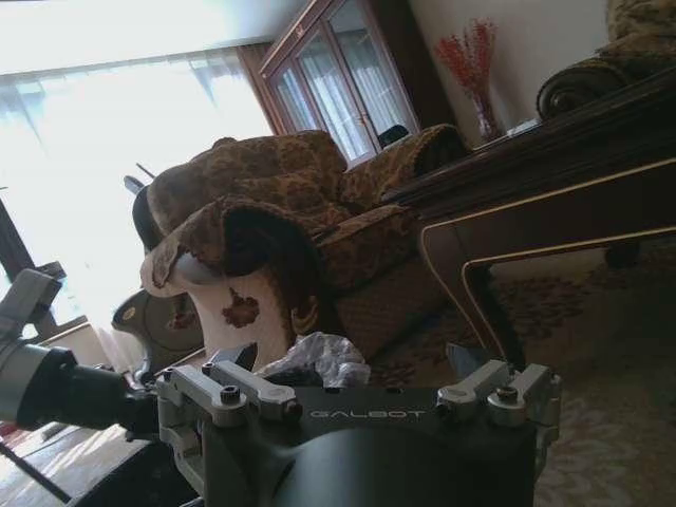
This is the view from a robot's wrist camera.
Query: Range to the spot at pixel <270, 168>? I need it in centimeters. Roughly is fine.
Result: The depth is 193 cm.
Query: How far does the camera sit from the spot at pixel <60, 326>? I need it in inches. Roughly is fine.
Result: Roughly 129 in.
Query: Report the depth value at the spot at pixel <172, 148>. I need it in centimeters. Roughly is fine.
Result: It's roughly 371 cm from the lens.
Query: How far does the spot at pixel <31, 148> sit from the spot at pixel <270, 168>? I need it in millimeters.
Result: About 2475 mm, straight-line.
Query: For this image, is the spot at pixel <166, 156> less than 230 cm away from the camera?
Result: no
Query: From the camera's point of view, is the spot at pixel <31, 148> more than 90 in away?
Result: yes
